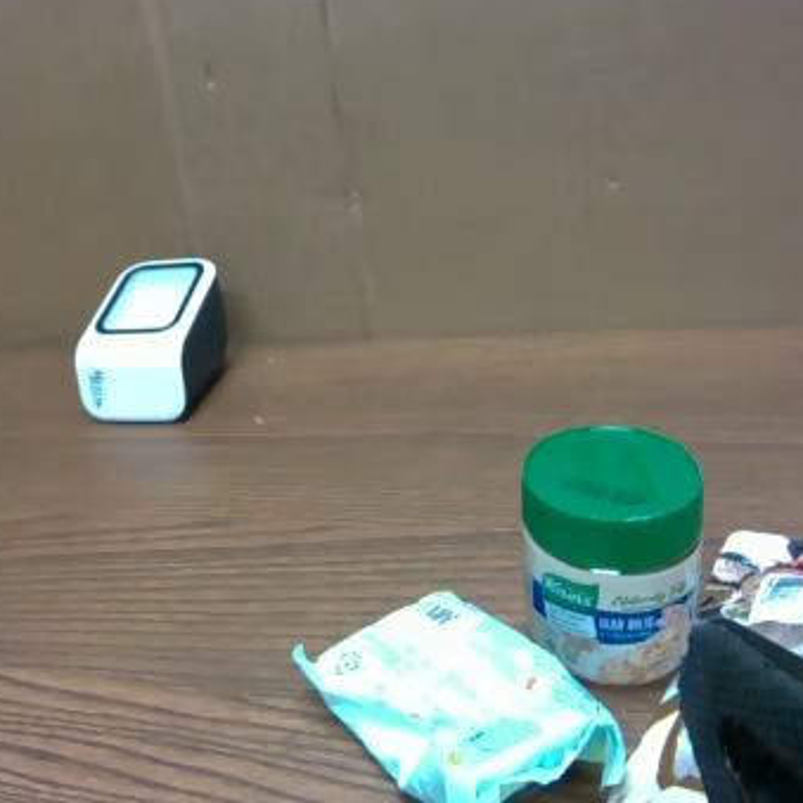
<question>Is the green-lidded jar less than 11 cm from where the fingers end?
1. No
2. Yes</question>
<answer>1</answer>
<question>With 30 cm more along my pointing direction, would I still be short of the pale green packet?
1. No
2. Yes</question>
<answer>1</answer>
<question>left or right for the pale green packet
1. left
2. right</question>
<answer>2</answer>
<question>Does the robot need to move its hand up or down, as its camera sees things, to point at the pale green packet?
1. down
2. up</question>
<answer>1</answer>
